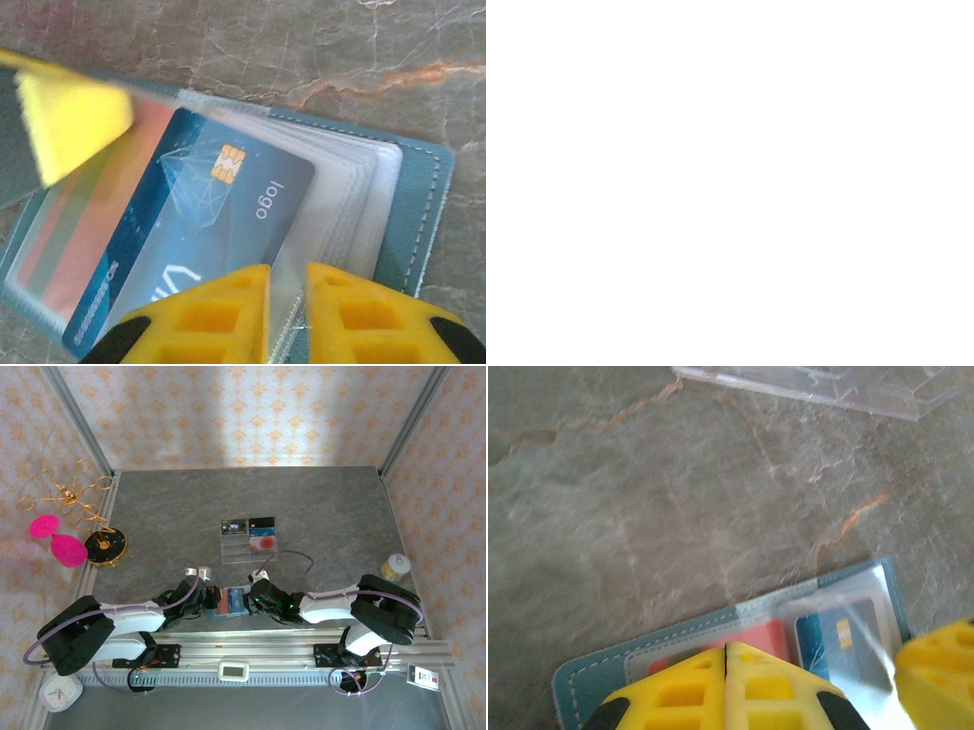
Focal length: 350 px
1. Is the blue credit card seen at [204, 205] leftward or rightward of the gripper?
Left
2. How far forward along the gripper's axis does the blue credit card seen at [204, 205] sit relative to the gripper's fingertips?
21 millimeters
